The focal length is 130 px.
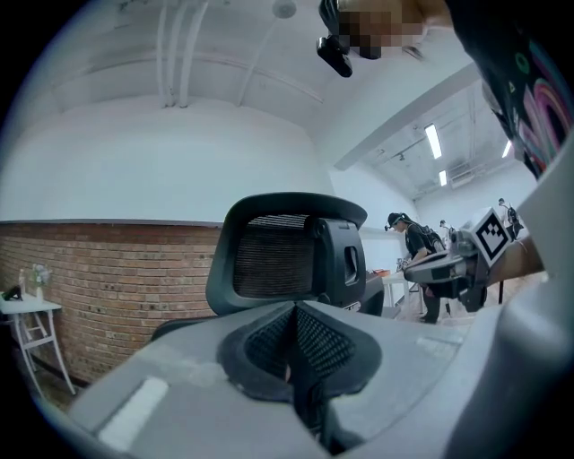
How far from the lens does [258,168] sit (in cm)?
120.8

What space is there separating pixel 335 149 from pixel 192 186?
1.588 metres

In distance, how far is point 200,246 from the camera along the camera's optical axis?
924mm

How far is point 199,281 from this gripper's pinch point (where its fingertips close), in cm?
105.3

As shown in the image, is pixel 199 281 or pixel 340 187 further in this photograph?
pixel 340 187

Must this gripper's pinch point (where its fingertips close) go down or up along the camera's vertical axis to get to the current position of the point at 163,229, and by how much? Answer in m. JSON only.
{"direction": "up", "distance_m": 0.064}

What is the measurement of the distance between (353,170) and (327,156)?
1.649 feet

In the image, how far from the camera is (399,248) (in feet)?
6.976

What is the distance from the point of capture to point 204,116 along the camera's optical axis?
1050 millimetres

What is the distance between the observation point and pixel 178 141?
2.936ft

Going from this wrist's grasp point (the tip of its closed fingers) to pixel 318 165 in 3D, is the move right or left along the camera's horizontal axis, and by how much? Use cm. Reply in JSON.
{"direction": "right", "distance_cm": 37.7}

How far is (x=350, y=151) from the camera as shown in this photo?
1.284 metres

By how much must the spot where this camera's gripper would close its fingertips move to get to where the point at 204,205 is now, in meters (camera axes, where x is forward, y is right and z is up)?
(0.811, -0.644, 0.241)

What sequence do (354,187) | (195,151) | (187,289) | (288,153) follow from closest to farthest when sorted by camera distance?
(187,289) → (195,151) → (288,153) → (354,187)

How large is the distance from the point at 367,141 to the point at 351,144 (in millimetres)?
196

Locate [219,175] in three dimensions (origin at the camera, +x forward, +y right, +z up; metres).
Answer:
(1.019, -0.586, 0.466)

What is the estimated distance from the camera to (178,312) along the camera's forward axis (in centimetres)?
71.5

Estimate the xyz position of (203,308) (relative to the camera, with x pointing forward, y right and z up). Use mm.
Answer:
(810, -626, -574)

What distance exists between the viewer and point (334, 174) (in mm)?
1536

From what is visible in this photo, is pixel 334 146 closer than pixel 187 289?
No

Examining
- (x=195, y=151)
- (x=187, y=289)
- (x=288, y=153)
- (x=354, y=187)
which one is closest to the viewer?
(x=187, y=289)

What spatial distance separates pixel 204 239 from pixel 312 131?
84.43 inches

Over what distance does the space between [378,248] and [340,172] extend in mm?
1214

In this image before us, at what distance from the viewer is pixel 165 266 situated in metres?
0.762

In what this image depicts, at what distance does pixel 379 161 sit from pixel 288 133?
2.159 m

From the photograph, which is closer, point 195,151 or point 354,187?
point 195,151

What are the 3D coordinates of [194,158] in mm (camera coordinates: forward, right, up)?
(944, -815, 623)
